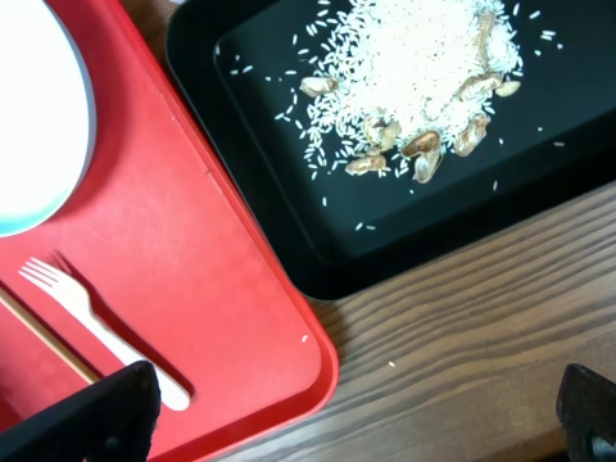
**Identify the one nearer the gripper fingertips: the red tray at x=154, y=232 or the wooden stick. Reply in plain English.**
My pick is the red tray.

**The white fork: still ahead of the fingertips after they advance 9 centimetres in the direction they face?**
Yes.

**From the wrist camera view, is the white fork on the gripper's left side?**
Yes.

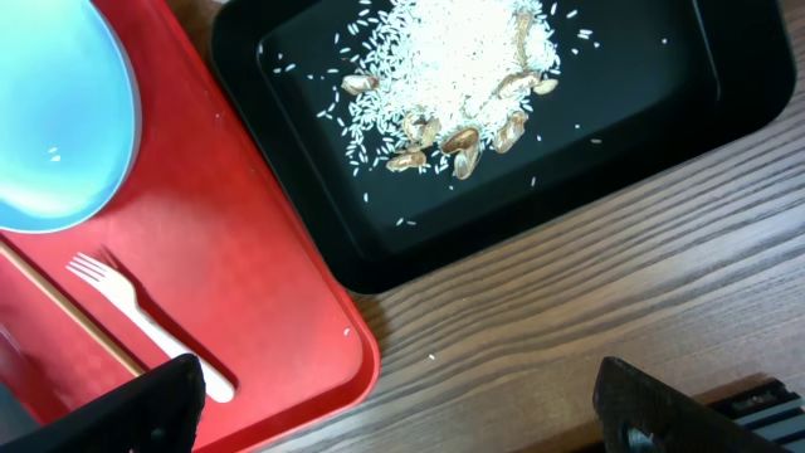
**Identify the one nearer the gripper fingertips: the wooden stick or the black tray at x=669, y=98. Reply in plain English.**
My pick is the black tray.

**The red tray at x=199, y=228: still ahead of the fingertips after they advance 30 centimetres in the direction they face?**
No.

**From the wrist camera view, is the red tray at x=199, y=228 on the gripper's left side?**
Yes.

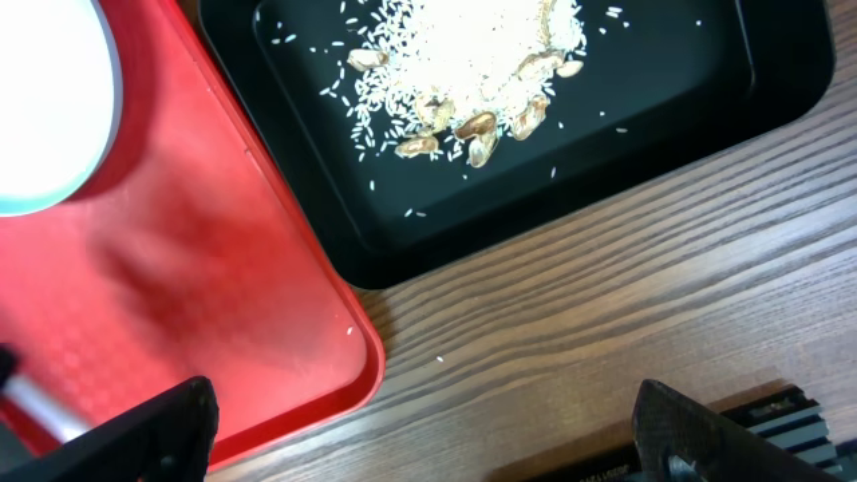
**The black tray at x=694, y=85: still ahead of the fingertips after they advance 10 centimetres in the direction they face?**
Yes.

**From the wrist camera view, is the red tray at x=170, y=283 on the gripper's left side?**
Yes.

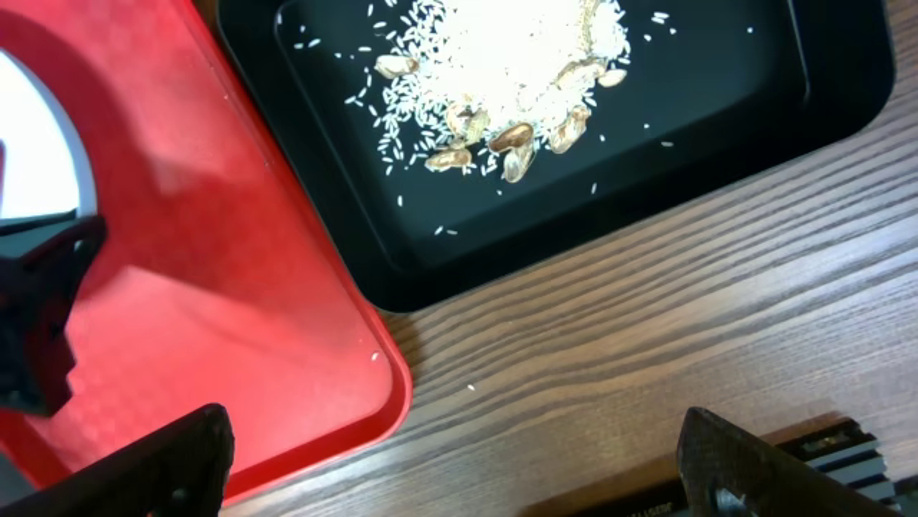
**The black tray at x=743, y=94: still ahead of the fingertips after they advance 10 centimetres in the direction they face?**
Yes.

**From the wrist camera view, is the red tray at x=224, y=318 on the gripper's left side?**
Yes.

